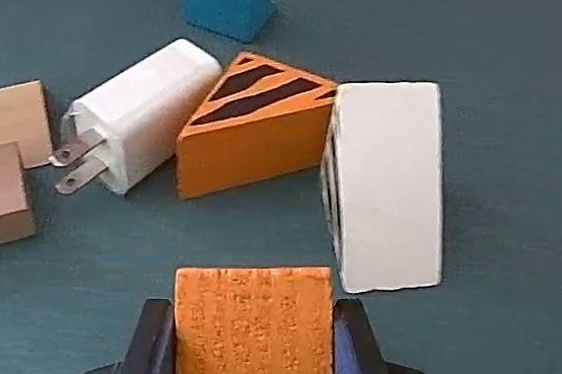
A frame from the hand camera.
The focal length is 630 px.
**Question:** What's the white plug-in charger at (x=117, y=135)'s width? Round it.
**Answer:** 3 cm

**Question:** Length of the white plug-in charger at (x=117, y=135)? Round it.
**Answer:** 6 cm

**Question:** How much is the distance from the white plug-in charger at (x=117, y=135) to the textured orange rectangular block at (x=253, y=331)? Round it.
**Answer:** 8 cm

